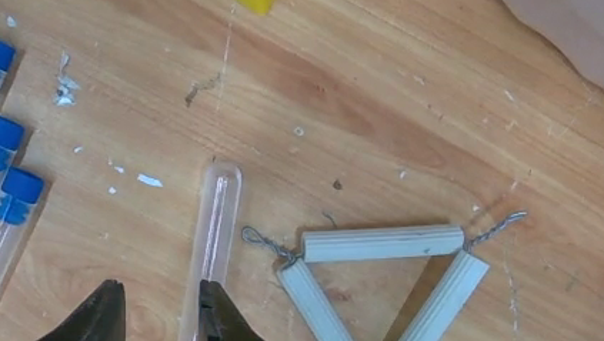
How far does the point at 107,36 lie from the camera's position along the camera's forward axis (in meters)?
0.201

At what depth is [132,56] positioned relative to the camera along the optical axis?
0.204m

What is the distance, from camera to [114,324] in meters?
0.117

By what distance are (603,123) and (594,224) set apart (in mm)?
36

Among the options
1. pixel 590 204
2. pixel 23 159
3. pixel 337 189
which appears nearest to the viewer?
pixel 23 159

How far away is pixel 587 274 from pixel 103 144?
0.180 metres

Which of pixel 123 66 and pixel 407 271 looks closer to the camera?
pixel 123 66

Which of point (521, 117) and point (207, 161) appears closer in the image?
point (207, 161)

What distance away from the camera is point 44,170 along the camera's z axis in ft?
0.652

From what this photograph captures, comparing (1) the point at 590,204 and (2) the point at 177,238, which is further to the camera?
(1) the point at 590,204

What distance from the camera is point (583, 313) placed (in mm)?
243

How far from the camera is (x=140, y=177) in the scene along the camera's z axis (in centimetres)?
20.6

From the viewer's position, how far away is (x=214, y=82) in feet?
0.689

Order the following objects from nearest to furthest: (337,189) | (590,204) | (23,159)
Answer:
(23,159), (337,189), (590,204)

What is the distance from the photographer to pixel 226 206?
0.698ft

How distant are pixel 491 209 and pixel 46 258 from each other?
158mm

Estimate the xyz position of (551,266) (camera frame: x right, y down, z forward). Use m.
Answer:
(0.088, 0.035, 0.240)

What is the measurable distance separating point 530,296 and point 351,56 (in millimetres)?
109

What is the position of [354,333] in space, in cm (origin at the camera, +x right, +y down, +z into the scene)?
(1.8, 5.9, 22.5)

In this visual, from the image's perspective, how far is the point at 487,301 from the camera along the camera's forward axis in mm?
235

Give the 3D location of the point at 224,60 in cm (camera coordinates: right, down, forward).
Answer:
(-2.7, -3.7, 21.0)

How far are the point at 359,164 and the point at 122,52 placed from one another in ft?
0.296

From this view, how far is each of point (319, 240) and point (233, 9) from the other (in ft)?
0.272
